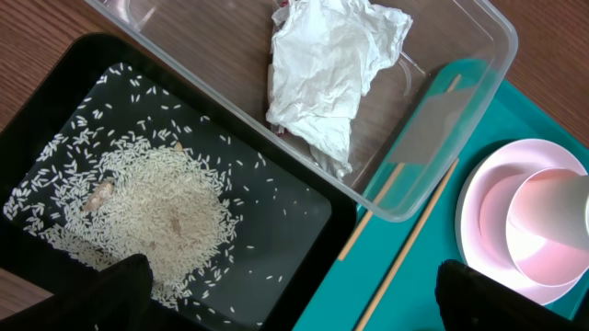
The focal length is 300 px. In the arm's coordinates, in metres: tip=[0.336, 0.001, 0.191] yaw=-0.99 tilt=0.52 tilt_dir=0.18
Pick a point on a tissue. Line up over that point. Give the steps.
Tissue: pixel (338, 38)
Spot straight below the gripper: (251, 204)
Error right in the picture ≈ 0.069 m
Error up in the picture ≈ 0.147 m
Picture right, in the arm's axes = (cos(yaw), sin(yaw)) = (cos(-0.99), sin(-0.99)) = (0.549, -0.836)
Picture up, in the arm's axes = (-sin(yaw), cos(yaw)) = (0.836, 0.549)
Move = error right × picture right + error up × picture up = 0.069 × (0.549, -0.836) + 0.147 × (0.836, 0.549) = (0.161, 0.023) m
New position = tip + move = (0.336, 0.001) + (0.161, 0.023) = (0.497, 0.024) m
Length of the move = √(0.161² + 0.023²) = 0.163 m
Lined up before moving (within 0.02 m)? 0.163 ≥ 0.02, so no
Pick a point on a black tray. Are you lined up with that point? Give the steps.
Black tray: pixel (314, 233)
Spot straight below the gripper: (251, 204)
Error right in the picture ≈ 0.062 m
Error up in the picture ≈ -0.030 m
Picture right, in the arm's axes = (cos(yaw), sin(yaw)) = (cos(-0.99), sin(-0.99)) = (0.549, -0.836)
Picture up, in the arm's axes = (-sin(yaw), cos(yaw)) = (0.836, 0.549)
Move = error right × picture right + error up × picture up = 0.062 × (0.549, -0.836) + (-0.030) × (0.836, 0.549) = (0.009, -0.068) m
New position = tip + move = (0.336, 0.001) + (0.009, -0.068) = (0.345, -0.067) m
Length of the move = √(0.009² + (-0.068)²) = 0.069 m
Lined up (within 0.02 m)? 0.069 ≥ 0.02, so no
